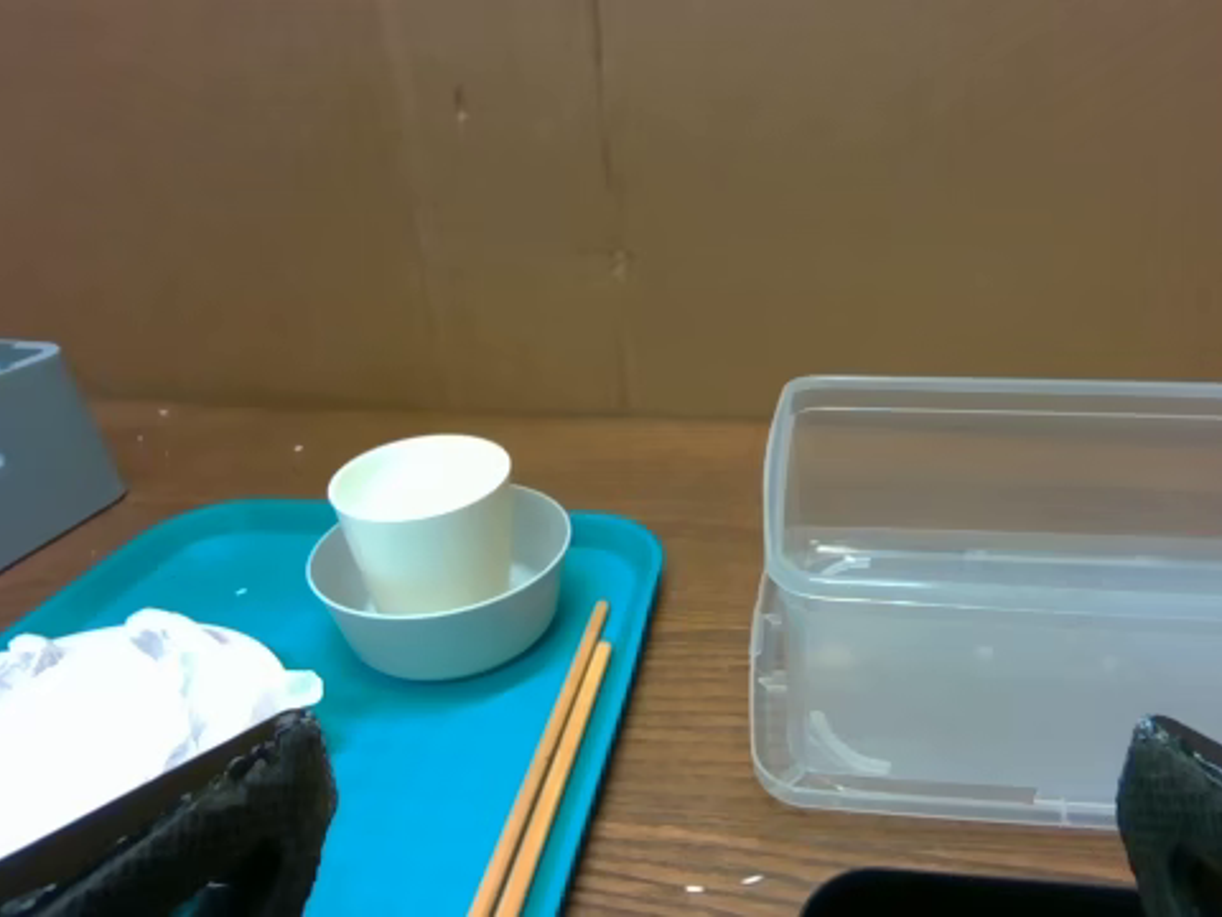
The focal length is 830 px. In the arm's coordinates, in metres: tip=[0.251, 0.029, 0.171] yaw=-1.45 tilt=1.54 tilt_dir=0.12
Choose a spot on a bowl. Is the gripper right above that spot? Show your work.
Bowl: at (459, 640)
Going straight down, the gripper lands: below the image
Offset right in the image ≈ -0.115 m
Offset up in the image ≈ 0.209 m
Image right, in the arm's axes = (cos(yaw), sin(yaw)) = (cos(-1.45), sin(-1.45)) = (0.121, -0.993)
Image up, in the arm's axes = (-sin(yaw), cos(yaw)) = (0.993, 0.121)
Move = offset right · image right + offset up · image up = -0.115 · (0.121, -0.993) + 0.209 · (0.993, 0.121) = (0.194, 0.139) m
New position = tip + move = (0.251, 0.029) + (0.194, 0.139) = (0.445, 0.168) m
Distance to move = √(0.194² + 0.139²) = 0.239 m
Lined up (within 0.02 m)? 0.239 ≥ 0.02, so no
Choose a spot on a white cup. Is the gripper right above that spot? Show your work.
White cup: at (418, 495)
Going straight down, the gripper lands: below the image
Offset right in the image ≈ -0.130 m
Offset up in the image ≈ 0.234 m
Image right, in the arm's axes = (cos(yaw), sin(yaw)) = (cos(-1.45), sin(-1.45)) = (0.121, -0.993)
Image up, in the arm's axes = (-sin(yaw), cos(yaw)) = (0.993, 0.121)
Move = offset right · image right + offset up · image up = -0.130 · (0.121, -0.993) + 0.234 · (0.993, 0.121) = (0.217, 0.157) m
New position = tip + move = (0.251, 0.029) + (0.217, 0.157) = (0.468, 0.186) m
Distance to move = √(0.217² + 0.157²) = 0.268 m
Lined up (within 0.02 m)? 0.268 ≥ 0.02, so no
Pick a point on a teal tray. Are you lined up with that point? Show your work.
Teal tray: at (431, 742)
Going straight down, the gripper lands: below the image
Offset right in the image ≈ -0.124 m
Offset up in the image ≈ 0.182 m
Image right, in the arm's axes = (cos(yaw), sin(yaw)) = (cos(-1.45), sin(-1.45)) = (0.121, -0.993)
Image up, in the arm's axes = (-sin(yaw), cos(yaw)) = (0.993, 0.121)
Move = offset right · image right + offset up · image up = -0.124 · (0.121, -0.993) + 0.182 · (0.993, 0.121) = (0.166, 0.145) m
New position = tip + move = (0.251, 0.029) + (0.166, 0.145) = (0.417, 0.174) m
Distance to move = √(0.166² + 0.145²) = 0.220 m
Lined up (within 0.02 m)? 0.220 ≥ 0.02, so no
